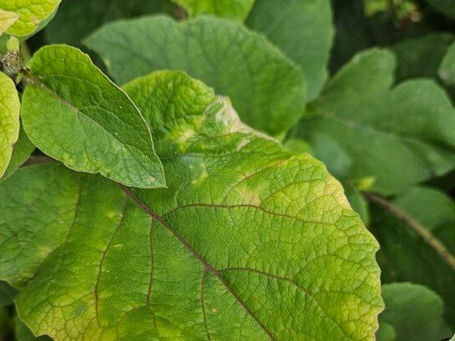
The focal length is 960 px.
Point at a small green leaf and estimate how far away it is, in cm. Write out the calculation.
Position in the image: (208, 63)
Edges: (101, 28), (304, 95)
Size in pixels = √((304 − 101)² + (95 − 28)²) = 214 px
Physical size ≈ 10.1 cm
Distance = focal length × physical size / size in pixels = 960 × 10.1 / 214 = 45.3 cm
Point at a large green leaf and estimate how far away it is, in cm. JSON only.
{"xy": [211, 280], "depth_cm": 36.2}
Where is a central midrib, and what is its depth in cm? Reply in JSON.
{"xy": [242, 303], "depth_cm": 35.7}
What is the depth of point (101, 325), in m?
0.358
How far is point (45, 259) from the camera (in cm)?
38.0
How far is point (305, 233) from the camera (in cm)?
35.2
